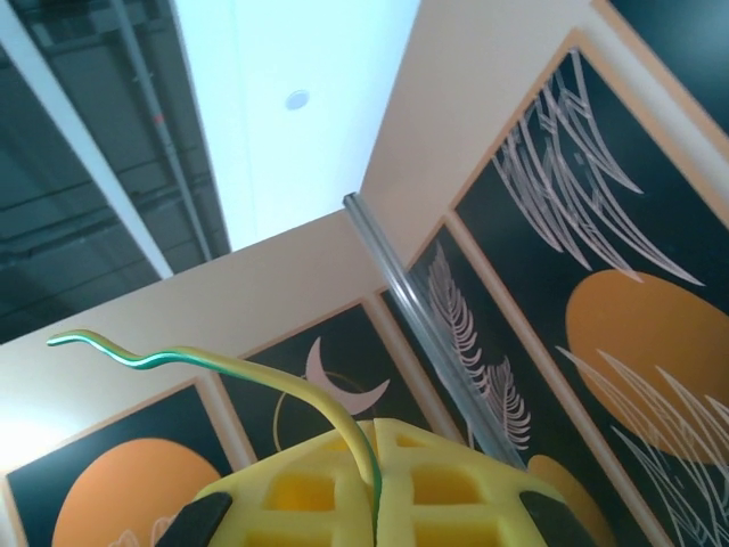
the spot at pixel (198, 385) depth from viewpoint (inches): 31.5
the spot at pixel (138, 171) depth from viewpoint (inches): 99.4
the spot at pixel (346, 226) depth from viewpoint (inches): 38.0
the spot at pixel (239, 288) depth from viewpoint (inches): 34.5
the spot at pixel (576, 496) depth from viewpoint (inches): 28.0
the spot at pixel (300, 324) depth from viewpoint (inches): 34.5
